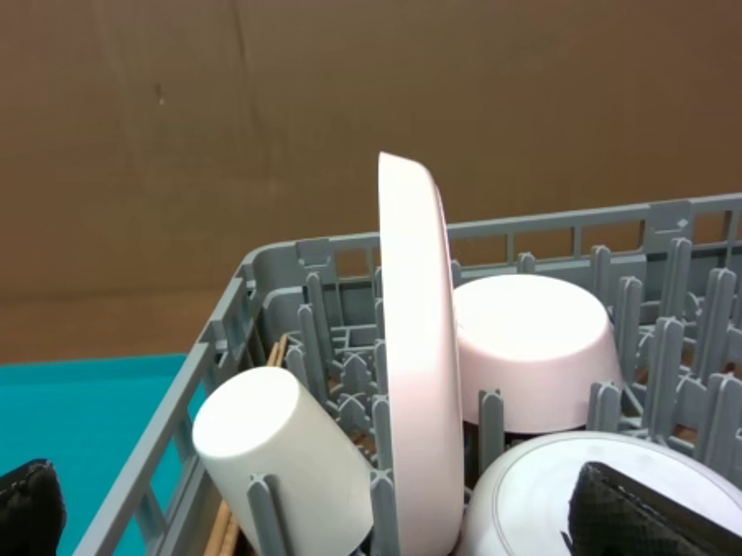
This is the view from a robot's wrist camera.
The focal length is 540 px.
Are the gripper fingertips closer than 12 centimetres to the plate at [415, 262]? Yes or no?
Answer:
Yes.
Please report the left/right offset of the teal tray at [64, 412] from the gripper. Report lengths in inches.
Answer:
Around 8.6 inches left.
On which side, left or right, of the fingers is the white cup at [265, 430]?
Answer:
That's left.
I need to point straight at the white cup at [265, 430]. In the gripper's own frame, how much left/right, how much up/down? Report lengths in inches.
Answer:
You'd move 0.9 inches left and 3.2 inches down.
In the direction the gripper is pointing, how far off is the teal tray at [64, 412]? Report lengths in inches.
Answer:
Close to 12.0 inches.
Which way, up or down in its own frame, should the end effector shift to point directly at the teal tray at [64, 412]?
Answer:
It's down in the gripper's frame.
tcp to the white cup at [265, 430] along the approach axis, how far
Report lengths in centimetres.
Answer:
Estimated 11.7 centimetres.
